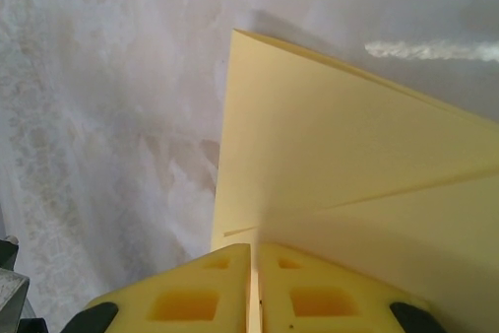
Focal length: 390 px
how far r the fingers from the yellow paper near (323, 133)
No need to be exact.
4 cm.
